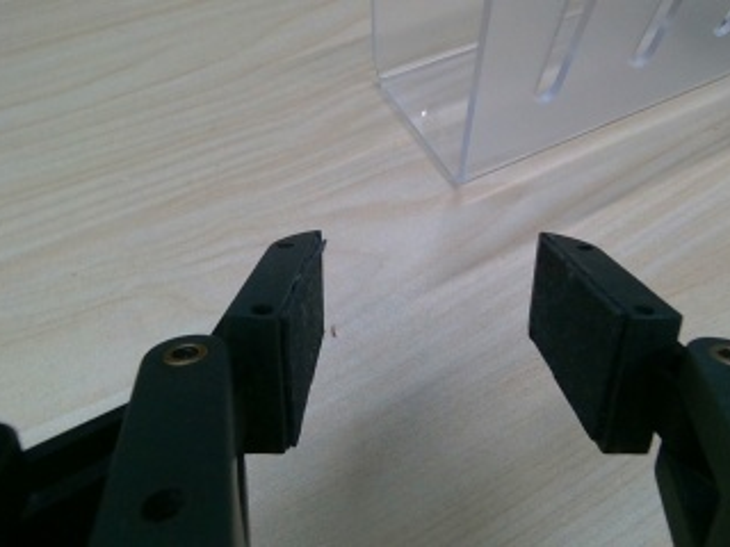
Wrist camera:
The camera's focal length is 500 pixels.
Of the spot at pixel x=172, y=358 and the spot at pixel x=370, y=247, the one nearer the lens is the spot at pixel x=172, y=358.
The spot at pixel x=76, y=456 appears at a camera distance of 6.8 cm.
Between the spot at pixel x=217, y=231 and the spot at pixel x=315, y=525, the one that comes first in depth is the spot at pixel x=315, y=525.
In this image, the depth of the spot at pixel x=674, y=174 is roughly 17.0 cm.
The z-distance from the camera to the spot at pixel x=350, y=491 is 12.3 cm.
